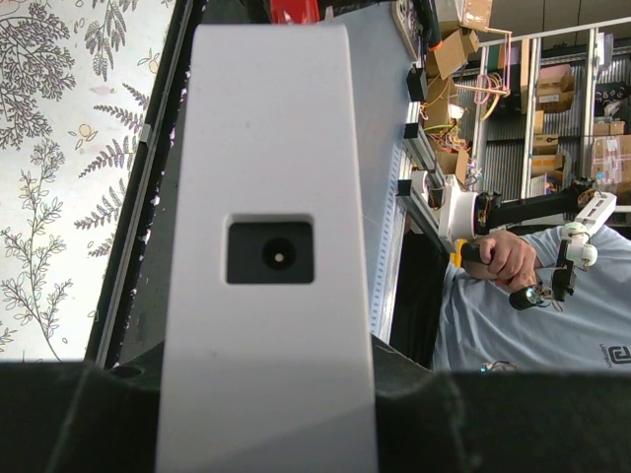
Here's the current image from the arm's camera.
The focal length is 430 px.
> Between the spot at (420, 376) and the spot at (68, 71), what's the distance (centimeters)? Round it. Number only.
25
> Note to self: check how much farther the spot at (362, 50) is from the camera than the spot at (149, 29). Measure in centimeters. Round it. Number only.
32
> Give me the depth of the spot at (425, 155). Measure in centimeters. Round it. Number only.
86
